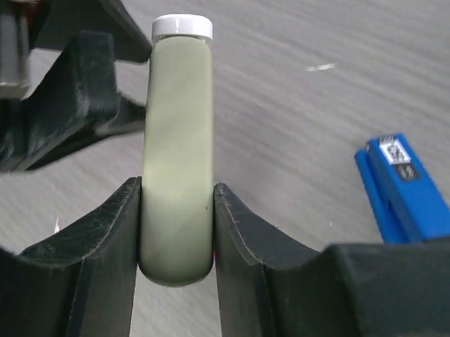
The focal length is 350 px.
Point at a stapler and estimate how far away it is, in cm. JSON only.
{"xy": [407, 191], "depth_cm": 22.3}
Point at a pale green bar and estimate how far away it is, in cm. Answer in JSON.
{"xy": [180, 113], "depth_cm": 13.7}
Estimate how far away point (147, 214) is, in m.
0.126
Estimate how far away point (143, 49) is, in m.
0.192
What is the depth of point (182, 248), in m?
0.122
